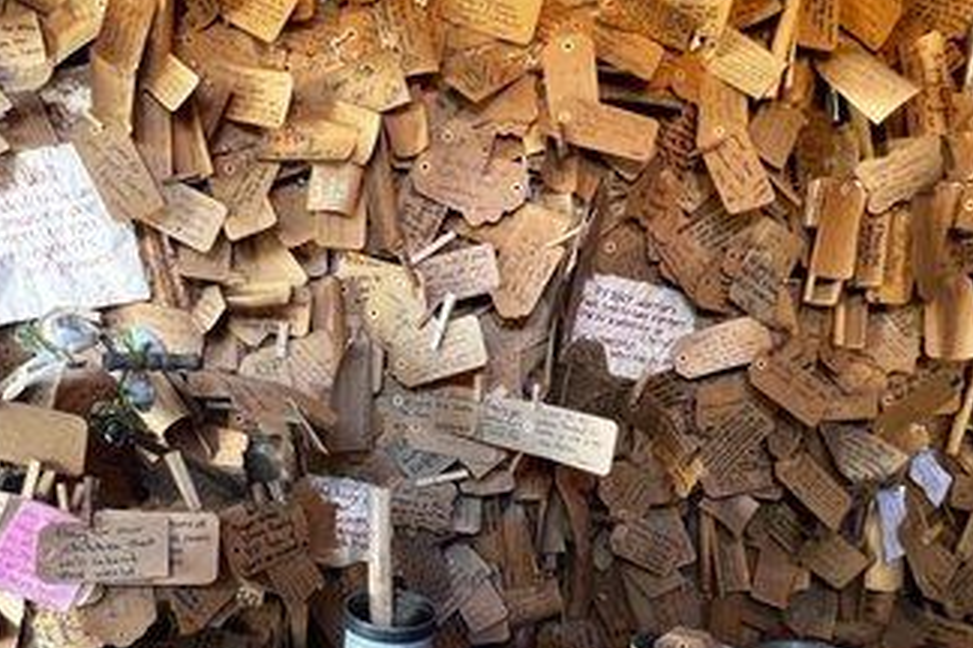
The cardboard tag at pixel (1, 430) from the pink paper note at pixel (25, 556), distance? About 11.1 centimetres
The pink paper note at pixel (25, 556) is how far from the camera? About 92.8 centimetres
